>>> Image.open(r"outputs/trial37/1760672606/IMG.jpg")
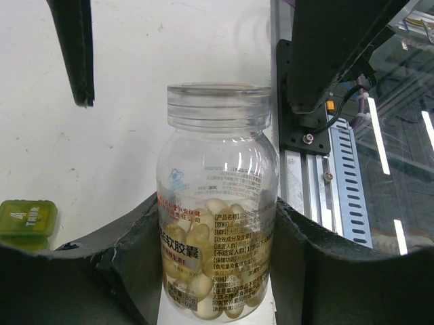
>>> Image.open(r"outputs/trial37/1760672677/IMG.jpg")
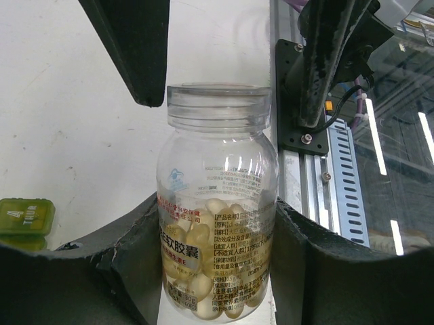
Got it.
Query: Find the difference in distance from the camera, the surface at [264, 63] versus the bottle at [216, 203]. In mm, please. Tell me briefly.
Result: 305 millimeters behind.
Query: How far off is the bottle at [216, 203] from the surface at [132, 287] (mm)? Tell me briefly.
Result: They're about 37 millimeters apart.
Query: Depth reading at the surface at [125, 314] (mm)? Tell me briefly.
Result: Estimated at 80 millimeters.
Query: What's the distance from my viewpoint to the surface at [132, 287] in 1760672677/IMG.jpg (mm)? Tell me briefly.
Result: Roughly 83 millimeters from the viewpoint.
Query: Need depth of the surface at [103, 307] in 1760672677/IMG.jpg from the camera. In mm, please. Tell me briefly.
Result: 68 millimeters, roughly.
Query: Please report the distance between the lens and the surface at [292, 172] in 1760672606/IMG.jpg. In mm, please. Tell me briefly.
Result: Looks like 328 millimeters.
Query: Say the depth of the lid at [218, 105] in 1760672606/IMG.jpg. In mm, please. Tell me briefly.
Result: Close to 84 millimeters.
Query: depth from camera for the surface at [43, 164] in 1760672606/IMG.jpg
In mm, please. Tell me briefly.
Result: The camera is 258 millimeters from the surface at [43, 164] in 1760672606/IMG.jpg.
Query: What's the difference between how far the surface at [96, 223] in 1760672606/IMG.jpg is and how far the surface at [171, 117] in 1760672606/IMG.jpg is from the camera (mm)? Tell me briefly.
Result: Roughly 152 millimeters farther from the camera.
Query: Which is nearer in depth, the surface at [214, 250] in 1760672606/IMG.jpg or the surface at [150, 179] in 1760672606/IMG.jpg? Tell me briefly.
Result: I'd say the surface at [214, 250] in 1760672606/IMG.jpg.
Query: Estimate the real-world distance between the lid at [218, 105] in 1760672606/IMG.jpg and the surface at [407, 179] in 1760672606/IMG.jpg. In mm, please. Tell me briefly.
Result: I get 394 millimeters.
